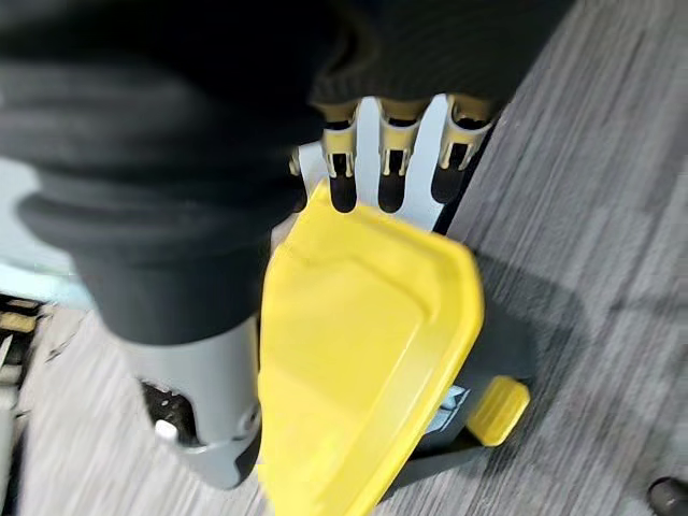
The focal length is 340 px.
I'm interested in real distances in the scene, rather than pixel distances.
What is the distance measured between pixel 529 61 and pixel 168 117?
0.07 metres

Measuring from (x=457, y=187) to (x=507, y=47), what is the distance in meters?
0.09

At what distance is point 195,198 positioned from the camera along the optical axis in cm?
5.7

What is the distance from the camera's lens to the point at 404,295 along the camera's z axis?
1.012 feet

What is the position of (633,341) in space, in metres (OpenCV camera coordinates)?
(0.446, 0.098, 0.496)

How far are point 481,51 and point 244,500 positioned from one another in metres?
1.02

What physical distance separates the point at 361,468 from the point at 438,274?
0.582ft

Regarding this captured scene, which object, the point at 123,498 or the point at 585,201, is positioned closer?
the point at 585,201

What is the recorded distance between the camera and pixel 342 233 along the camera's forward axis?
382 mm

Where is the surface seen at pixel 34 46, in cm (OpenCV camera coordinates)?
(-3.9, -3.0, 4.4)

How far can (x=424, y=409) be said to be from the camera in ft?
0.89

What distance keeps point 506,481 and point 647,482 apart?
0.18m

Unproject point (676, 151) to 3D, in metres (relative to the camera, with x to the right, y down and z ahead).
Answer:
(0.543, -0.193, 0.522)

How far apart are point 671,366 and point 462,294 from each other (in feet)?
1.38

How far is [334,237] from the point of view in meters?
0.39

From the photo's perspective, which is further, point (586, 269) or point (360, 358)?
point (586, 269)

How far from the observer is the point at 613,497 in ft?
1.50

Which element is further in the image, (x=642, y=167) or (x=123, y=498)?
(x=123, y=498)

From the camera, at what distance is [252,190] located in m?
0.06

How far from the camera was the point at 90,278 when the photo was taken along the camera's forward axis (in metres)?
0.07

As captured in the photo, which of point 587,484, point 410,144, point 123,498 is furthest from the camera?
point 123,498

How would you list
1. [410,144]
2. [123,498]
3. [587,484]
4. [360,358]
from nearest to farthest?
1. [410,144]
2. [360,358]
3. [587,484]
4. [123,498]

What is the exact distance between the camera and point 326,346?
1.135 ft
